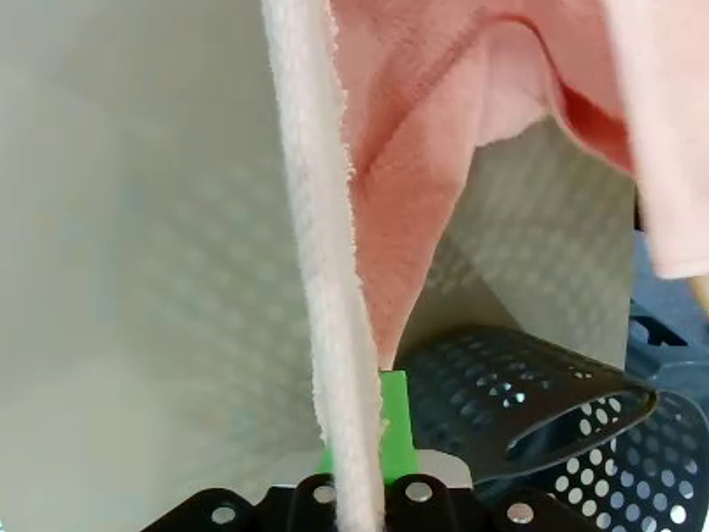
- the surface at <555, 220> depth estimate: 53.3 centimeters
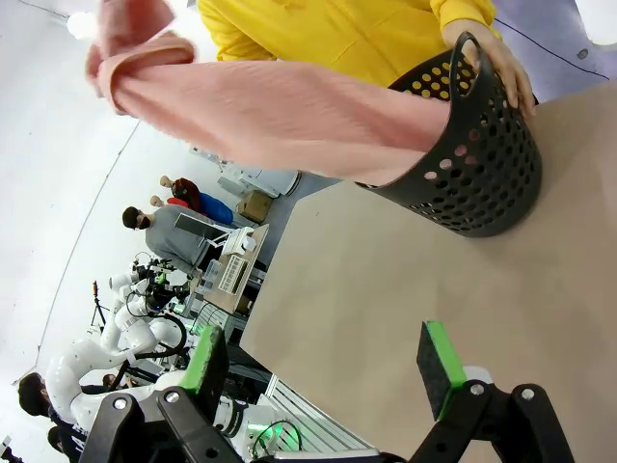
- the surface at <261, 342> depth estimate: 104.3 centimeters
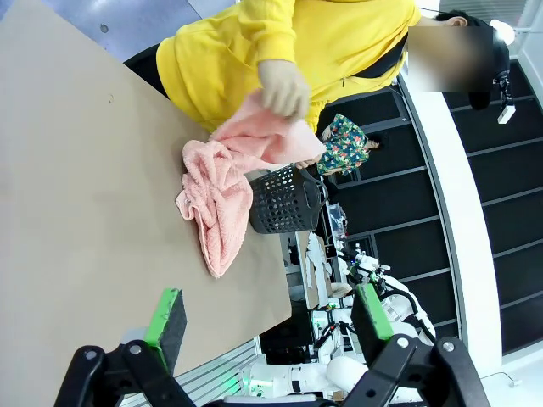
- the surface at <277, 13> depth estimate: 53.8 centimeters
